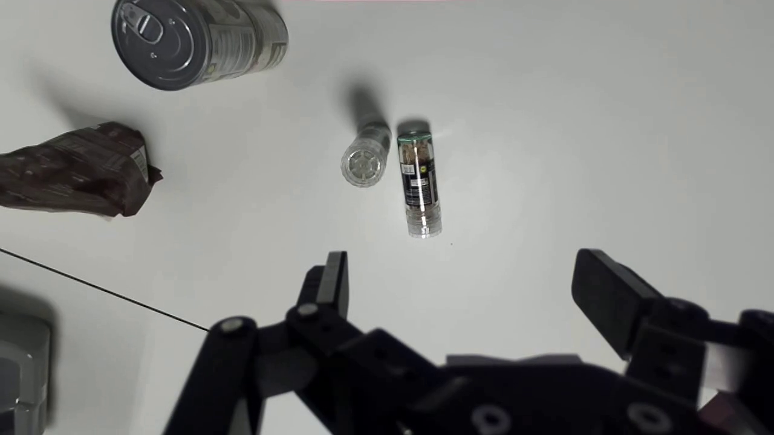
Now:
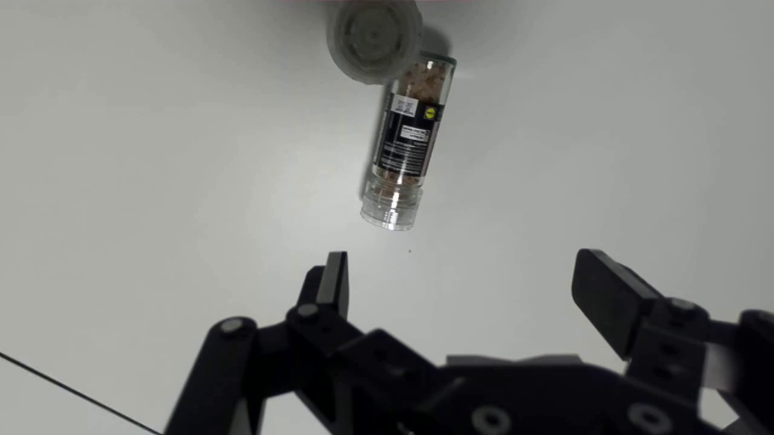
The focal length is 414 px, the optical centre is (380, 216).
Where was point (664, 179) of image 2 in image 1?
[620, 145]
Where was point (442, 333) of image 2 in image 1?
[495, 289]
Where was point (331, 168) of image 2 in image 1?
[386, 210]
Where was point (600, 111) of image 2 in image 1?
[545, 120]
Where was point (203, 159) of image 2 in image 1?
[318, 226]
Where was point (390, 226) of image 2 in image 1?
[424, 236]
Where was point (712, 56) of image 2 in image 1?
[616, 55]
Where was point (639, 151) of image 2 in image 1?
[589, 134]
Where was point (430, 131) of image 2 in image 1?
[428, 178]
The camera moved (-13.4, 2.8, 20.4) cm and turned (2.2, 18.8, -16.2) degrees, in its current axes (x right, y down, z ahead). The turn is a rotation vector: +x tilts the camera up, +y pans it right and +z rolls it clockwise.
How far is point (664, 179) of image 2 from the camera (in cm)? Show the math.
Same point in image 1: (620, 145)
Lens distortion: small
With the camera's turn undone = (620, 145) rotated by (-2.2, -18.8, 16.2) degrees = (470, 212)
Disparity in x = 470 - 664 = -194 px
Pixels from centre = 470 - 380 = 90 px
Depth = (focal length × move right - pixels from centre × move ahead) / disparity = (414 × (-13.4) - 90 × 20.4) / (-194) = (-5547.6 - 1836) / (-194) = -7383.6 / (-194) = 38.1 cm
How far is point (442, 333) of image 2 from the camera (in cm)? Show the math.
Same point in image 1: (495, 289)
Lens distortion: small
With the camera's turn undone = (495, 289) rotated by (-2.2, -18.8, 16.2) degrees = (332, 313)
Disparity in x = 332 - 442 = -110 px
Pixels from centre = 332 - 380 = -48 px
Depth = (focal length × move right - pixels from centre × move ahead) / disparity = (414 × (-13.4) - (-48) × 20.4) / (-110) = (-5547.6 - (-979.2)) / (-110) = -4568.4 / (-110) = 41.5 cm
